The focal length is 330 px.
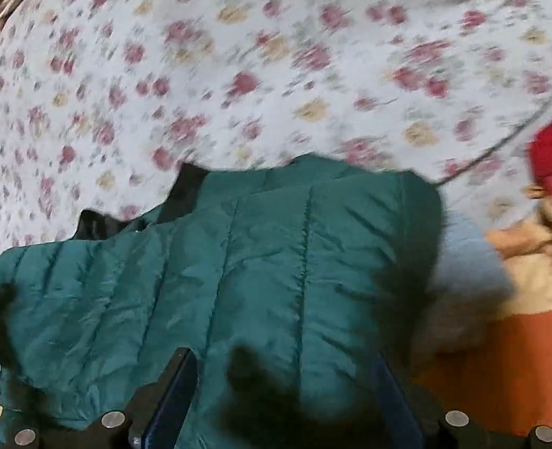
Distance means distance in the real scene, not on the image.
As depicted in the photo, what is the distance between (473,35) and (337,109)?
17.3 centimetres

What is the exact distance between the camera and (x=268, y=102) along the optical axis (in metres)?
0.307

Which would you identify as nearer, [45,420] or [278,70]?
[45,420]

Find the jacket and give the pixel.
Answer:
(222,277)

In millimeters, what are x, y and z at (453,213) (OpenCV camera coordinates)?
(143, -13, 237)

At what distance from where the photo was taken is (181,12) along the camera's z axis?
0.959 feet

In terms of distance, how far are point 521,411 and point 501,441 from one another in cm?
14.5

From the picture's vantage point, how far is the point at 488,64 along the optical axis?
23.7 centimetres

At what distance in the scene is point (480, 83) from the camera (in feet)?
0.791

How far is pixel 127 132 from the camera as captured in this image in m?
0.343

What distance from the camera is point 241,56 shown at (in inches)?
12.05

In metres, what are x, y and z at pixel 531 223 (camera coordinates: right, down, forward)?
(0.235, -0.010, 0.232)

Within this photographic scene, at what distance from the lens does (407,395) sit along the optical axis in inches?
2.99

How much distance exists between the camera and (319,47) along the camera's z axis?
0.292 m

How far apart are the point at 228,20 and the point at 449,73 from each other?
0.225 meters

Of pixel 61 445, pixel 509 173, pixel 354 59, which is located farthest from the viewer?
pixel 354 59

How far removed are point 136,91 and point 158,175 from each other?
0.353ft

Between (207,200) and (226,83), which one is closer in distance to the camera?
(207,200)
